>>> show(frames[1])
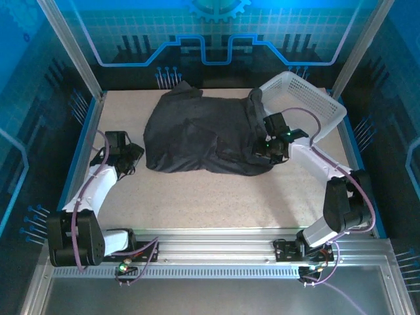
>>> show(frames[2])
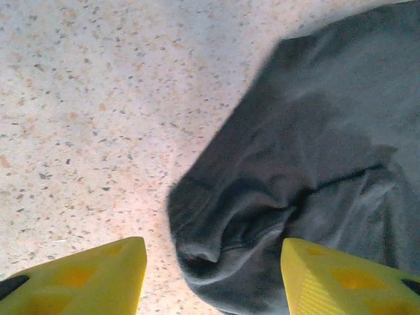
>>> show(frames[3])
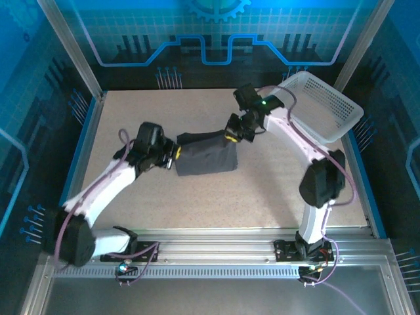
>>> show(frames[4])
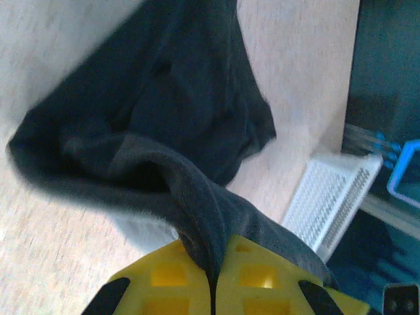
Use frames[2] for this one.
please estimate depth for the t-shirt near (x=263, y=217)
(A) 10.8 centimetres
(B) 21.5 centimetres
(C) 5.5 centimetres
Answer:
B
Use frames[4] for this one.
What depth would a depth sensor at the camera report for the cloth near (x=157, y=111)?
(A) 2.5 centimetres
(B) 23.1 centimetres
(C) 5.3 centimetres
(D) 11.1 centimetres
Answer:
B
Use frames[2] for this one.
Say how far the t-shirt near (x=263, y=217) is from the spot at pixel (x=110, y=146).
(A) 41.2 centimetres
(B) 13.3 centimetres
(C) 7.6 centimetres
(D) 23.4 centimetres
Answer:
B
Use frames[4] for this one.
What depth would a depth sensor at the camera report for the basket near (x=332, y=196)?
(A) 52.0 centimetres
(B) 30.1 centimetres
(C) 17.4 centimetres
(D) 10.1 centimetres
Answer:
A
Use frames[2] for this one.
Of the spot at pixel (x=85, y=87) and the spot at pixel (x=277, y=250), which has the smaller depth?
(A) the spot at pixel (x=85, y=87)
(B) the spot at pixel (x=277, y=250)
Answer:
A
